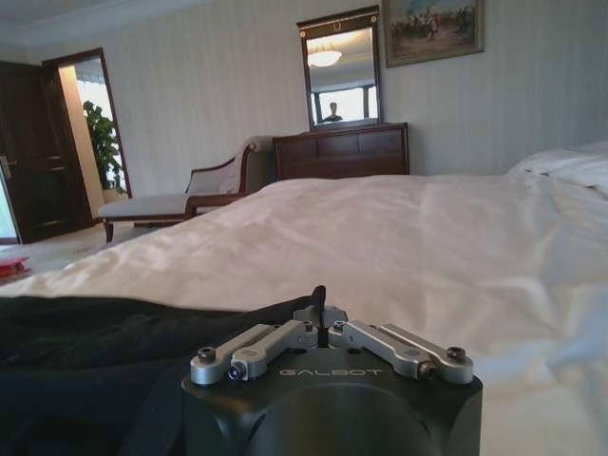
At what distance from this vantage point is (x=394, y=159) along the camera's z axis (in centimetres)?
299.4

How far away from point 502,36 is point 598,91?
33.43 inches

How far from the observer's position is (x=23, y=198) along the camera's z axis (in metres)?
4.055

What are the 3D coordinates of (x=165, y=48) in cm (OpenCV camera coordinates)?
(-139.7, -192.4, 387.2)

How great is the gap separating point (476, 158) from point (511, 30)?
3.345 ft

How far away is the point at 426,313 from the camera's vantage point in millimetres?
394

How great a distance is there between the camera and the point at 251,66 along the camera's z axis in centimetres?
364.1

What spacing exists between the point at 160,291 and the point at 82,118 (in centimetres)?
513.4

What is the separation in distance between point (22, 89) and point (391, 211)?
4.831 m

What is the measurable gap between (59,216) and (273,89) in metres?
2.992

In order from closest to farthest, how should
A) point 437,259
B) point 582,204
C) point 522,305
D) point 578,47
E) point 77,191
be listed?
point 522,305, point 437,259, point 582,204, point 578,47, point 77,191

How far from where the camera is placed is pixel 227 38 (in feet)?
11.957

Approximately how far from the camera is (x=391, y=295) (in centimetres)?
44.7

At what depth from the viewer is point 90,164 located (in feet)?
15.760

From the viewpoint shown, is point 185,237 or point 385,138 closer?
point 185,237

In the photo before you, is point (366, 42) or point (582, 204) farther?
point (366, 42)

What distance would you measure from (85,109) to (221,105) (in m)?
2.298

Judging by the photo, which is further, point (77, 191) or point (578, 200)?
point (77, 191)

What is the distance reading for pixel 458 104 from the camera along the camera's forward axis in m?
3.180

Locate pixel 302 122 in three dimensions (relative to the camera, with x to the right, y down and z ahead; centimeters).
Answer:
(3.6, -107.2, 362.7)

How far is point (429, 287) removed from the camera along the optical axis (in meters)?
0.457

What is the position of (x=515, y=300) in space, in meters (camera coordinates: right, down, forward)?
(0.226, 0.072, 0.384)

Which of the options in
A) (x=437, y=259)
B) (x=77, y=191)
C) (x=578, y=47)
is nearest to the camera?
(x=437, y=259)
